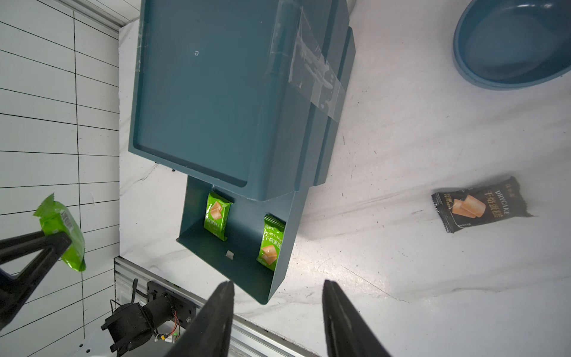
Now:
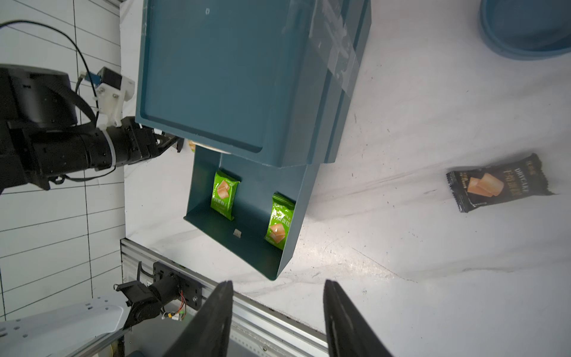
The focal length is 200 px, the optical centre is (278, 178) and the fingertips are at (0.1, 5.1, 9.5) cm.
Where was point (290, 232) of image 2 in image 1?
[281, 253]
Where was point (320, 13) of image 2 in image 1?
[299, 59]
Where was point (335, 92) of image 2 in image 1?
[320, 121]
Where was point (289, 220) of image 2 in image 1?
[280, 242]
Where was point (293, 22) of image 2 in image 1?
[273, 70]
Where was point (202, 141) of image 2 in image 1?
[191, 173]
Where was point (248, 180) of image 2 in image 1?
[240, 201]
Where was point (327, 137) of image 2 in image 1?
[315, 162]
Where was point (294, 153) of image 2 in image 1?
[279, 184]
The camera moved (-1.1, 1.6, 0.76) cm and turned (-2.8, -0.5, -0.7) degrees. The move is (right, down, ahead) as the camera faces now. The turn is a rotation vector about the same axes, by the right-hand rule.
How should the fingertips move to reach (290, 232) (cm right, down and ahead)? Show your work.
In image 1: (281, 253)
Lens distortion: small, but non-square pixels can throw off triangulation
Depth by eye ≈ 24.5 cm
Right of the camera ≈ 1.5 cm
Down from the camera ≈ 6.2 cm
Offset = (right, down, depth) − fingertips = (1.5, 6.2, 24.5) − (0.1, 5.1, 9.5) = (1.4, 1.1, 15.0) cm
Between the fingers? no
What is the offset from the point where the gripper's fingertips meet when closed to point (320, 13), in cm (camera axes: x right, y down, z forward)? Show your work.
In image 1: (299, 59)
Lens distortion: small, but non-square pixels can throw off triangulation
Depth by eye ≈ 14.0 cm
Right of the camera ≈ 2.9 cm
Down from the camera ≈ -10.8 cm
Offset = (right, down, depth) − fingertips = (2.9, -10.8, 14.0) − (0.1, 5.1, 9.5) = (2.8, -15.9, 4.5) cm
Between the fingers? no
